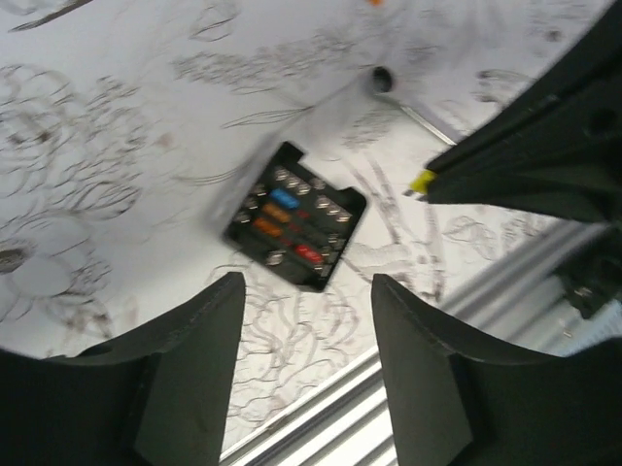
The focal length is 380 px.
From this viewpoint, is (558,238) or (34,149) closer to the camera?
(34,149)

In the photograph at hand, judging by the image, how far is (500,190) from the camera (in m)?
0.177

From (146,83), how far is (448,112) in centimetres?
28.7

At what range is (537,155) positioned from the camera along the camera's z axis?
0.147 m

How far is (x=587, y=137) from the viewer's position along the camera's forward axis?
0.128 meters

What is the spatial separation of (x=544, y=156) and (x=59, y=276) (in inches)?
11.21

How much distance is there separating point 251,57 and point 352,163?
0.409ft

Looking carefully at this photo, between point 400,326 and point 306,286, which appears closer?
point 400,326

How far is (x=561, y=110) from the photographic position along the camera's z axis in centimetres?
13.6

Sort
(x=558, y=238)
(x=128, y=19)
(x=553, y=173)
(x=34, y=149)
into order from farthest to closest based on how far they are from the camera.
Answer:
(x=558, y=238) > (x=128, y=19) > (x=34, y=149) > (x=553, y=173)

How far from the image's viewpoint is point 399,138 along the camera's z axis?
1.196 ft

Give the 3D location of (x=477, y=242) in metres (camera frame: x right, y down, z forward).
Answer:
(0.169, 0.008, 0.385)

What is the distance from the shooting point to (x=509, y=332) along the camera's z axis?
0.384 metres

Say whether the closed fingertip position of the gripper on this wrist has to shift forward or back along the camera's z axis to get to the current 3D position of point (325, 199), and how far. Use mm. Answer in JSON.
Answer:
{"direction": "forward", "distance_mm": 150}

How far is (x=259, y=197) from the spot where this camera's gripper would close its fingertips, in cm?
14.4

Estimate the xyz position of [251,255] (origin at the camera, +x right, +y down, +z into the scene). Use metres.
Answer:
(-0.045, 0.016, 0.286)

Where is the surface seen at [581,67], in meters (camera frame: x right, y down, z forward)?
(0.093, -0.058, 0.130)

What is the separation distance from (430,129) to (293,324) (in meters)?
0.232

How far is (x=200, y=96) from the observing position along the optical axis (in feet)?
0.984

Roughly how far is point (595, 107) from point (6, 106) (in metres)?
0.327

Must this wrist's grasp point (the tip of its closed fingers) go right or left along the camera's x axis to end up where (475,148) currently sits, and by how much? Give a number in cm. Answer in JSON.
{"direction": "right", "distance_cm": 7.8}

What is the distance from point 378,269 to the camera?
13.35 inches

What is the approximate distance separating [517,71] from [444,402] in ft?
1.579

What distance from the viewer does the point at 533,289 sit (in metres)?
0.403

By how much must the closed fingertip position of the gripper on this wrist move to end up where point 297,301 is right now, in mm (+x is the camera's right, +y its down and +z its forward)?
(-5, 36, 159)

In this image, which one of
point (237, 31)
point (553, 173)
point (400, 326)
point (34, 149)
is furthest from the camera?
point (237, 31)

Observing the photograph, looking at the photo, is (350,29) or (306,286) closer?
(306,286)
